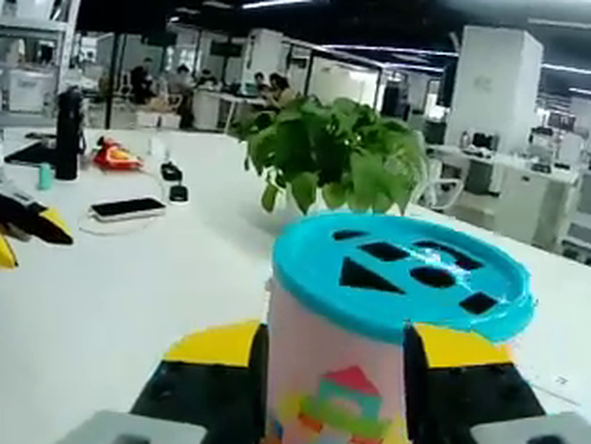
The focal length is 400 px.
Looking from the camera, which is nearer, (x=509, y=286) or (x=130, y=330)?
(x=509, y=286)

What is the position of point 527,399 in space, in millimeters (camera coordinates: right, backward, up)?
(49, -69, -42)

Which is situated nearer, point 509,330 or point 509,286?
point 509,330

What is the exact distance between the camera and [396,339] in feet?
0.665

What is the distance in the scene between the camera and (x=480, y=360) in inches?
3.46

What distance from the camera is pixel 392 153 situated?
72.9cm

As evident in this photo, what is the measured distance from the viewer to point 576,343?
50.4cm

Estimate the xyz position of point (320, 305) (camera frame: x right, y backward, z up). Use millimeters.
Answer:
(14, -222, -48)

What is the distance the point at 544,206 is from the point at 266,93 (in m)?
4.506

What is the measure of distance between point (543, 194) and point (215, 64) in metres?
5.243

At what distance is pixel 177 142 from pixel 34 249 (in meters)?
1.192

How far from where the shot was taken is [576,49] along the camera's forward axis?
14.321 feet

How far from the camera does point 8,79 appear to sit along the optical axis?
1805mm

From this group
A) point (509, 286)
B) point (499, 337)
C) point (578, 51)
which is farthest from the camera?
point (578, 51)

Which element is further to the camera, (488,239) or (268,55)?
(268,55)

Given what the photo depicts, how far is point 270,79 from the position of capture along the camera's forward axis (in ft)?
19.354

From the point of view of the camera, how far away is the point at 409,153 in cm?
73.4

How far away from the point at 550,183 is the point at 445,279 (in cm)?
309.6

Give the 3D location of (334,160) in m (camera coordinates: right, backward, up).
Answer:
(0.070, -0.702, 0.110)

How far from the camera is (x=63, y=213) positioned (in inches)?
28.61

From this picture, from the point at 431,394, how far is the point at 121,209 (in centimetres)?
81.5

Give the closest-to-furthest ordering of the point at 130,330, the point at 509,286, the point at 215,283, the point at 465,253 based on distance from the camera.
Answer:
the point at 509,286 < the point at 465,253 < the point at 130,330 < the point at 215,283

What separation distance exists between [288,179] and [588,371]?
0.619 metres
